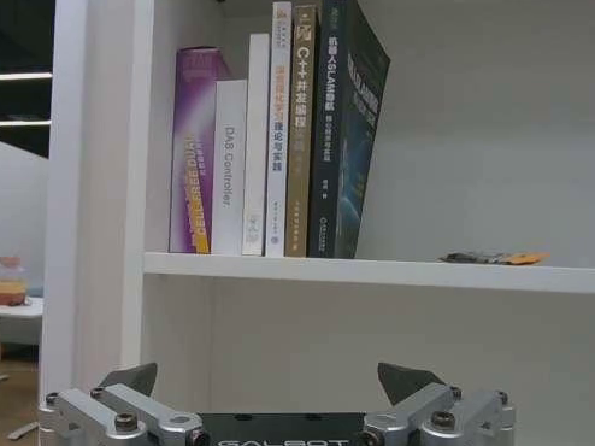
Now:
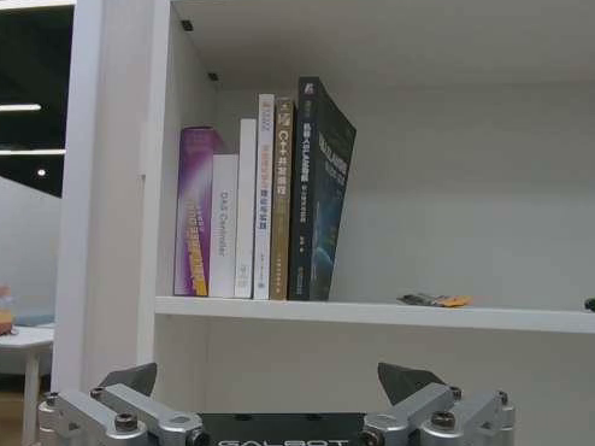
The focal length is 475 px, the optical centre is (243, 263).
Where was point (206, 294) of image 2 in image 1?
[208, 251]
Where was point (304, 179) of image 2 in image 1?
[328, 107]
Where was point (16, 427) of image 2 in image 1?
[32, 396]
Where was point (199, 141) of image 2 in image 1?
[199, 65]
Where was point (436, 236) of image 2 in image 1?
[484, 187]
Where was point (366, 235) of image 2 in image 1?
[400, 186]
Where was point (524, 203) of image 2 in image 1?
out of view
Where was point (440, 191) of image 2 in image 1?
[490, 132]
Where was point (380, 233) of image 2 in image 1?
[416, 183]
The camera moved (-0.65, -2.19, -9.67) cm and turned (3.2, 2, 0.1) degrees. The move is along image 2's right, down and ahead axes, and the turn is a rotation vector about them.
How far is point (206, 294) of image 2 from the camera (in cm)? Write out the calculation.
Match in image 1: (208, 251)
Lens distortion: small
With the camera's turn undone = (208, 251) rotated by (-3.2, -2, -0.1) degrees = (191, 278)
Shift in y = 278 - 294 = -16 px
Pixels from centre = 278 - 263 = 15 px
Depth = (focal length * move down - pixels from centre * move ahead) / shift = (475 * (-2.19) - 15 * (-9.67)) / (-16) = (-1040.25 - (-145.05)) / (-16) = -895.2 / (-16) = 56.0 cm
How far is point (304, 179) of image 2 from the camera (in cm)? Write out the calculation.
Match in image 1: (328, 107)
Lens distortion: small
With the camera's turn undone = (328, 107) rotated by (-3.2, -2, -0.1) degrees = (309, 137)
Shift in y = 137 - 179 = -42 px
Pixels from centre = 137 - 263 = -126 px
Depth = (focal length * move down - pixels from centre * move ahead) / shift = (475 * (-2.19) - (-126) * (-9.67)) / (-42) = (-1040.25 - 1218.42) / (-42) = -2258.67 / (-42) = 53.8 cm
